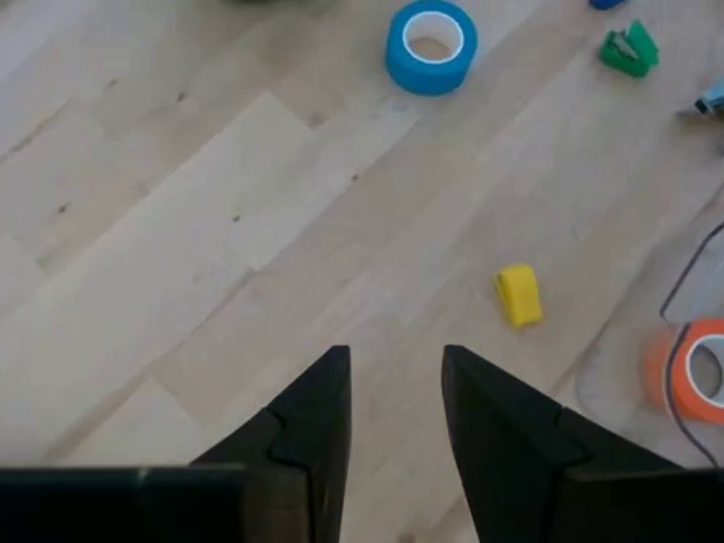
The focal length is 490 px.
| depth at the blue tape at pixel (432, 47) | 14.0 in |
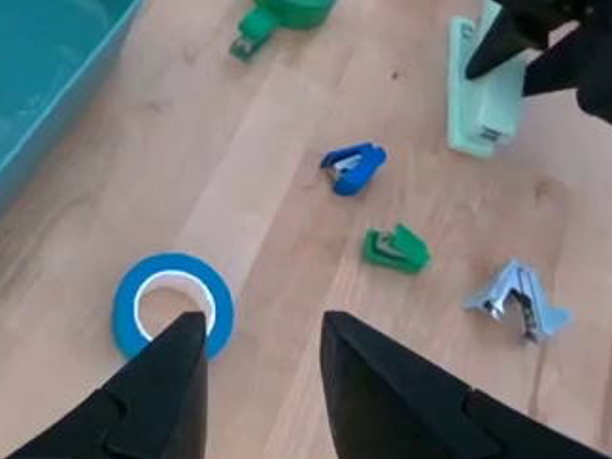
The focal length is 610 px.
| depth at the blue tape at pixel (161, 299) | 12.7 in |
